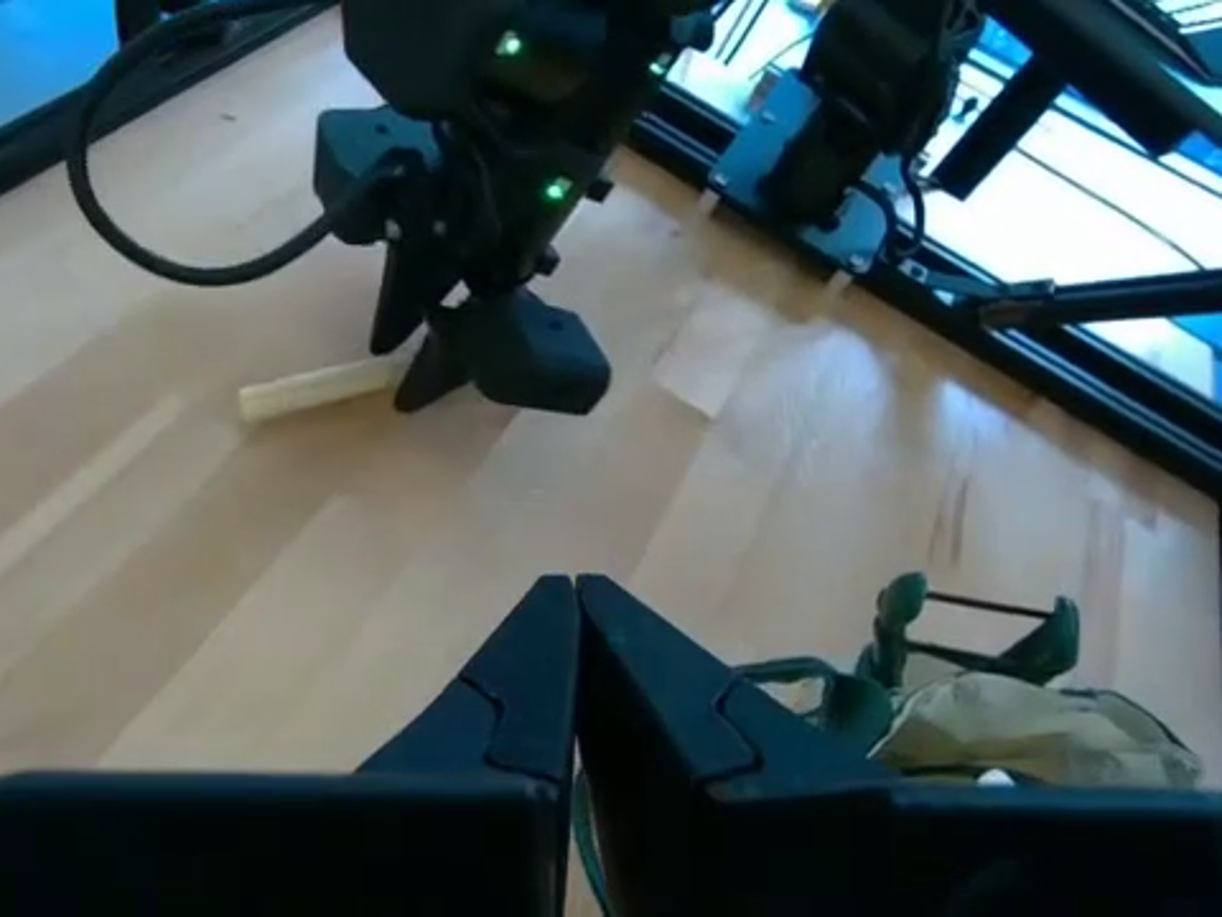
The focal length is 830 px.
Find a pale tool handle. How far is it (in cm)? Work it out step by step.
Pixel: (322, 385)
Opposite edges: (241, 406), (405, 368)
Size in pixels = sqrt((405 - 241)^2 + (406 - 368)^2) = 168 px
Real size: about 8.6 cm
Distance from the camera = focal length * real size / size in pixels = 830 * 8.6 / 168 = 42.5 cm
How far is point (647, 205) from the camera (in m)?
0.579
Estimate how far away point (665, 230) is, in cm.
57.0
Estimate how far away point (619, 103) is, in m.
0.297
